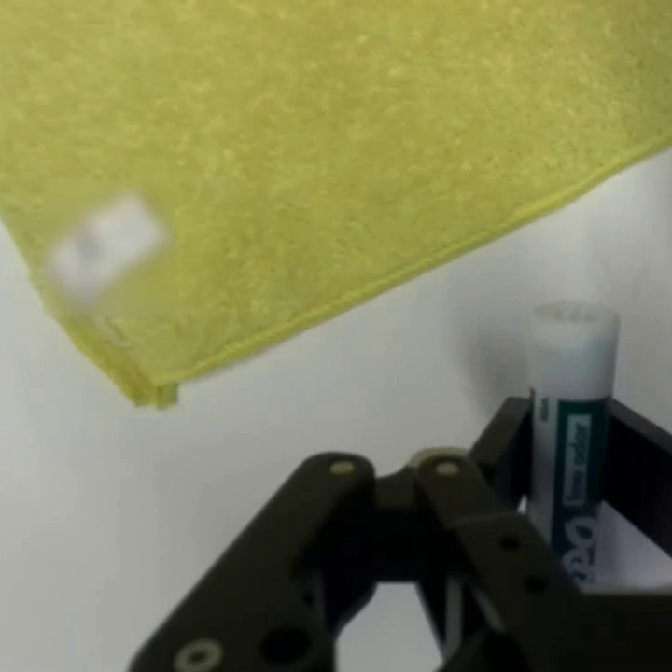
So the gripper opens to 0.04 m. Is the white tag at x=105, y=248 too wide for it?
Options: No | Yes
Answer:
No
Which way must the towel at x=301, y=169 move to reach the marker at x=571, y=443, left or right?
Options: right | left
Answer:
right
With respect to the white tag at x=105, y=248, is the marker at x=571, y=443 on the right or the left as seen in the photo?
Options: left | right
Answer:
right
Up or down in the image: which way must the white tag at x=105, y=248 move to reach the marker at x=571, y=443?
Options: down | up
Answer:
down
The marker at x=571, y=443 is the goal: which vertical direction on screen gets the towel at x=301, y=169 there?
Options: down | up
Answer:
down
